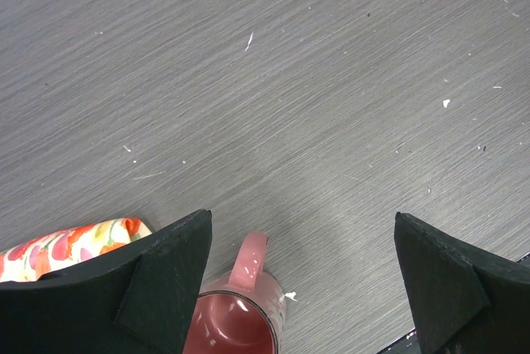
<question>If we drive the gripper forward 10mm, do the fingertips go past the point where they'd be even with the pink cup near (239,316)?</question>
<answer>nope</answer>
<question>The pink cup near (239,316) is the destination. Which way should the orange floral cloth near (65,247) be pushed: left or right?</question>
<answer>right</answer>
<question>Hey, in this wrist-cam shot, is the pink cup near (239,316) down or up from the orange floral cloth near (65,247)?</question>
<answer>down</answer>
